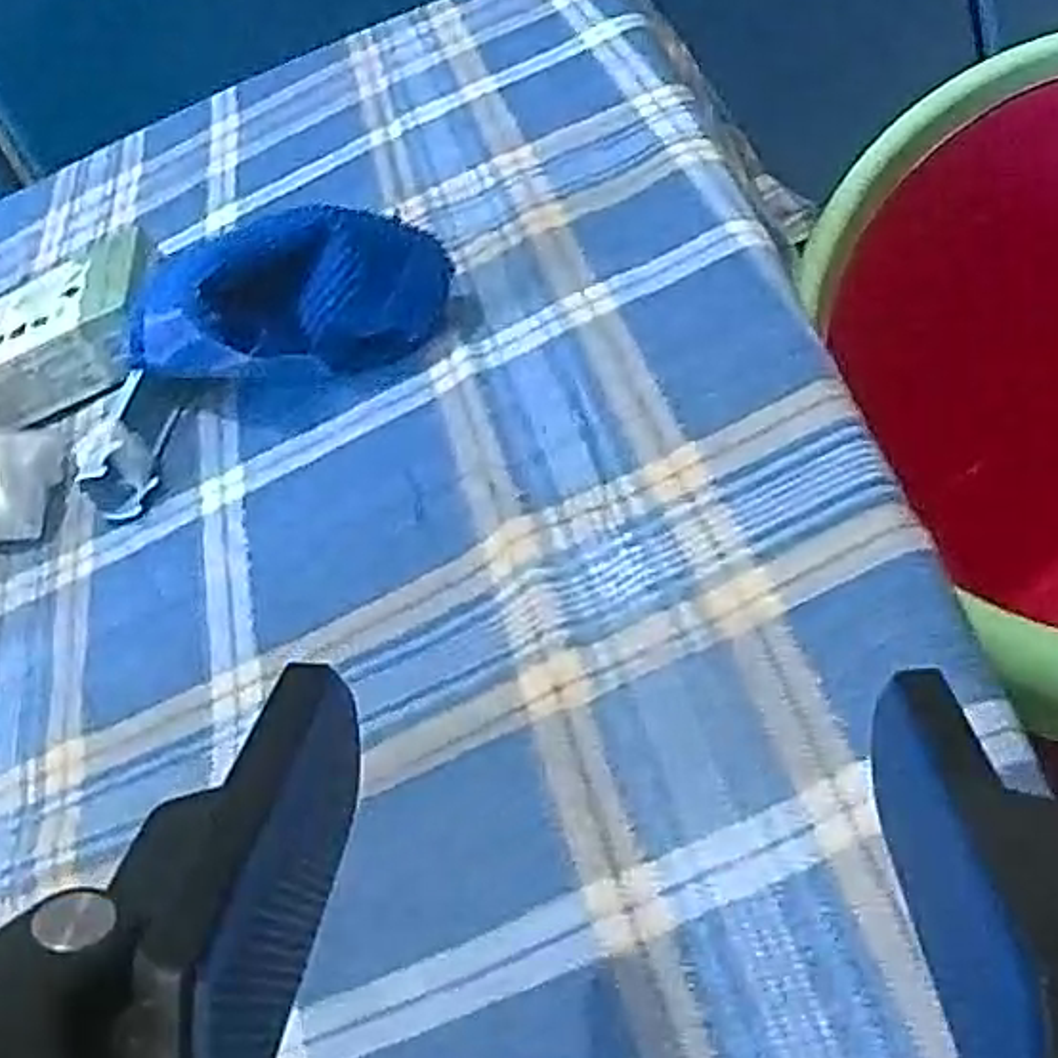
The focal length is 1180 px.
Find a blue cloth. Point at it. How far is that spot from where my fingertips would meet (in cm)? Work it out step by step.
Where the fingertips would meet: at (630, 713), depth: about 12.9 cm
Blue cloth: at (300, 287), depth: about 28.1 cm
Ahead = object depth - fingertip depth = 28.1 - 12.9 = 15.2 cm
Right of the fingertips: about -8.0 cm
Down from the fingertips: about -6.2 cm
Straight-line distance = sqrt(ahead^2 + right^2 + down^2) = sqrt(15.2^2 + (-8.0)^2 + (-6.2)^2) = 18.3 cm
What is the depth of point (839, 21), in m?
1.029
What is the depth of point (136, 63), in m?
0.709
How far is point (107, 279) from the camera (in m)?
0.340
